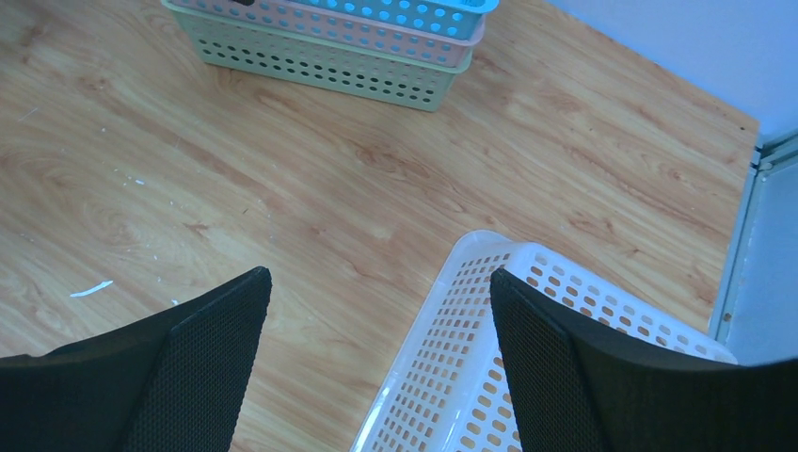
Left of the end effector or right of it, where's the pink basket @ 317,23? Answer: The pink basket @ 317,23? left.
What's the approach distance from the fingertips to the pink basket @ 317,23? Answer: 11.2 in forward.
